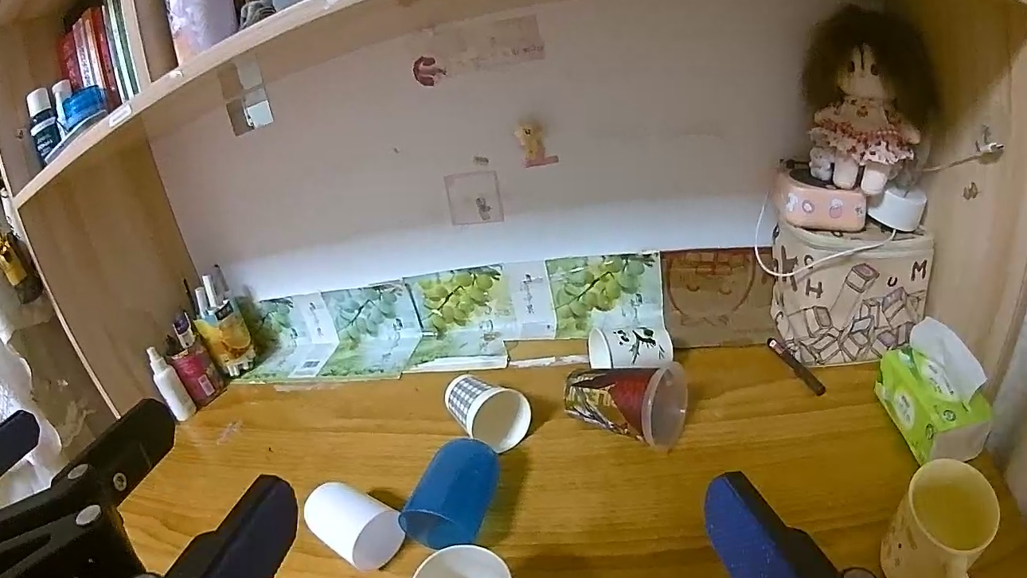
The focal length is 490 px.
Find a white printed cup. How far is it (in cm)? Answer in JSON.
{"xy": [629, 347], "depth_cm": 53.1}
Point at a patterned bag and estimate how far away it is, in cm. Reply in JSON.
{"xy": [854, 299], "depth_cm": 45.0}
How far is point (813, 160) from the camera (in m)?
0.46
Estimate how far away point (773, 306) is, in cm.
60.4
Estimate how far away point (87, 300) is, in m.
0.54
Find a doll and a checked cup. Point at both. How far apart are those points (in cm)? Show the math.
Doll: at (862, 116), depth ≈ 38.6 cm
Checked cup: at (488, 412), depth ≈ 49.2 cm
Difference in the image plane ≈ 51.1 cm
Depth difference = 49.2 − 38.6 = 10.6 cm
Distance = √(difference in the image plane² + depth difference²) = √(51.1² + 10.6²) = 52.2 cm
